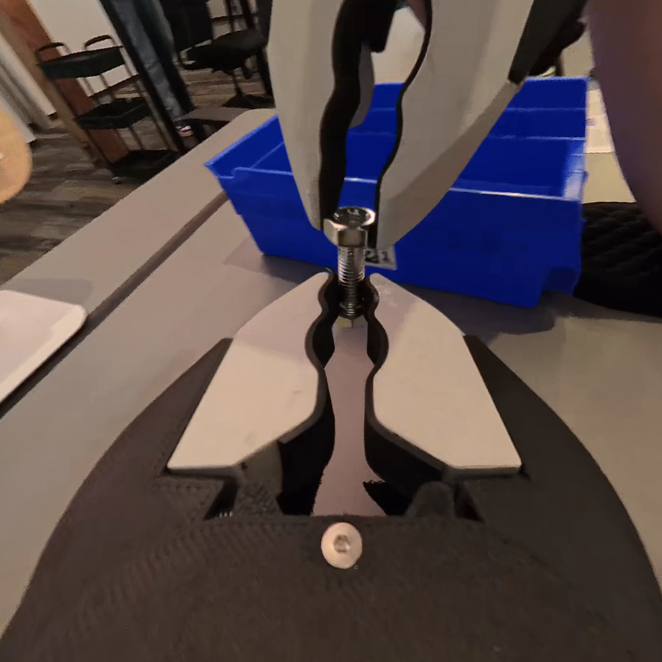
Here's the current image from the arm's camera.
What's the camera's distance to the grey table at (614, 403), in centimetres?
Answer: 20.9
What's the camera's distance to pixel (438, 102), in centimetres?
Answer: 8.2
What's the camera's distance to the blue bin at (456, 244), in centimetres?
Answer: 24.1
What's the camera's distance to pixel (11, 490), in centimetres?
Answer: 25.5
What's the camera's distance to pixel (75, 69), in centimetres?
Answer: 179.3
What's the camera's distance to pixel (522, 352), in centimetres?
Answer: 24.2
